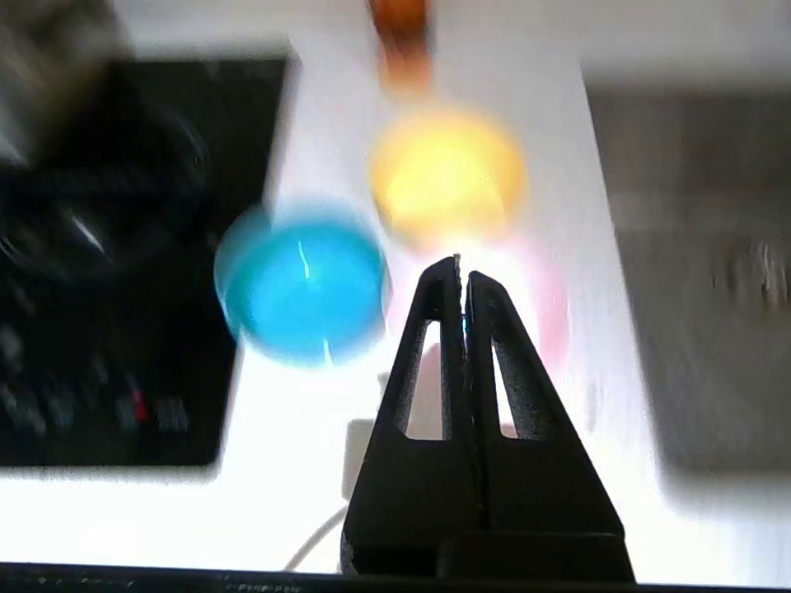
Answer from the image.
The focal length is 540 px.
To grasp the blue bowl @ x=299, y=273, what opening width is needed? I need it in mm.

116 mm

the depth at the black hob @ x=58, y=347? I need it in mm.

389 mm

